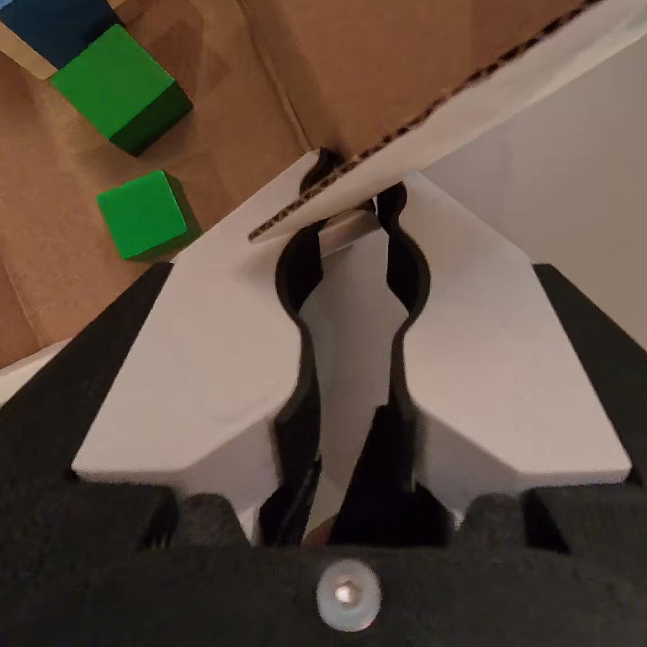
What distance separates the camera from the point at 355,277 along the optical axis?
0.180 meters

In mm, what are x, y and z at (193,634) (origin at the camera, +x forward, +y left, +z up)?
(54, 10, -25)

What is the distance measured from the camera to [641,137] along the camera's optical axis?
17.8 cm

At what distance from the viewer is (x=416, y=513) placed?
0.613ft

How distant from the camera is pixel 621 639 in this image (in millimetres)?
52

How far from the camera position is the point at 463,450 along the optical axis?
70mm

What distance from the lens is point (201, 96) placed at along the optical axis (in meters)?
0.171

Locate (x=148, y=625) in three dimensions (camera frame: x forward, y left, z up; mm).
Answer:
(55, 14, -24)

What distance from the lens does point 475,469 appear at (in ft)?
0.231

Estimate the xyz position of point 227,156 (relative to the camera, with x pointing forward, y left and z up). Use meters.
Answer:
(0.173, 0.030, 0.055)

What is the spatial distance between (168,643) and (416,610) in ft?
0.069

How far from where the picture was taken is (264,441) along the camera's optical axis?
7.3cm

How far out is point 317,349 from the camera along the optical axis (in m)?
0.182
